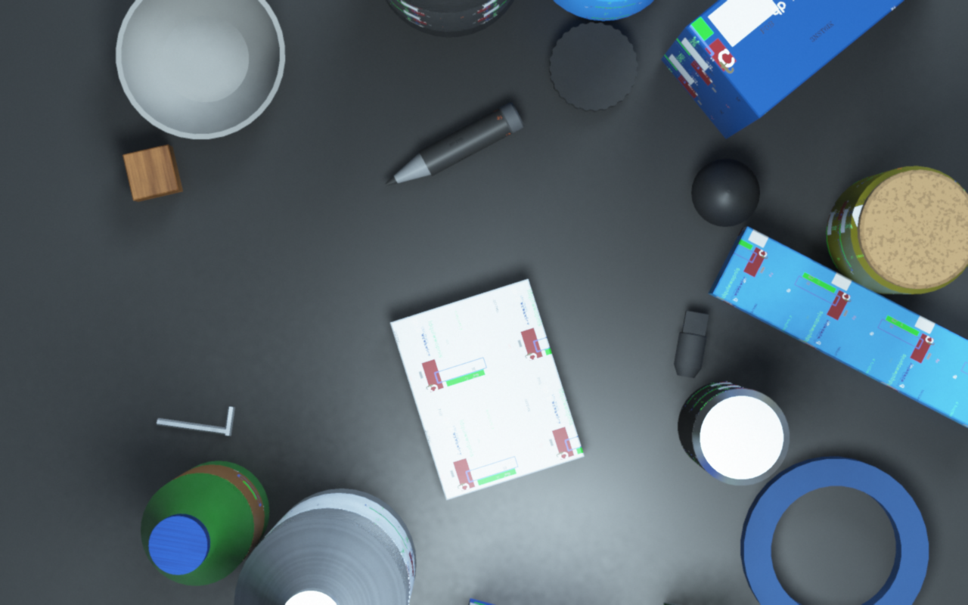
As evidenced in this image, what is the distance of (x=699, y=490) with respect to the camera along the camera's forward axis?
5.745 ft

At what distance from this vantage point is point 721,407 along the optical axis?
161.7 centimetres

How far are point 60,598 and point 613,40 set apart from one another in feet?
1.516

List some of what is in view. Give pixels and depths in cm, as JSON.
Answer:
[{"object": "plug", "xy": [691, 345], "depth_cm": 173.5}, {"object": "marker", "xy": [461, 144], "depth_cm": 173.3}]

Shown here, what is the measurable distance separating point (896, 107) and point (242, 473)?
43.9 cm

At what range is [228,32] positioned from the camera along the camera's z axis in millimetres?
1746

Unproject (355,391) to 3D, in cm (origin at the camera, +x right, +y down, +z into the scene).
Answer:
(-7.6, 5.2, 175.1)

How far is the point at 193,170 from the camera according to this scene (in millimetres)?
1750

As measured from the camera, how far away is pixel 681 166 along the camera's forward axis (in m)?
1.750

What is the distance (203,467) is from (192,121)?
0.674ft

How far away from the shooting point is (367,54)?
1750mm

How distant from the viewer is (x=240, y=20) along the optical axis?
174.2cm

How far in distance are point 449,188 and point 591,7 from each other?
0.147m

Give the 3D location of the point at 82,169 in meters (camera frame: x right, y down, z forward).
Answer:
(-0.236, -0.078, 1.750)

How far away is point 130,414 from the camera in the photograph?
5.744 ft
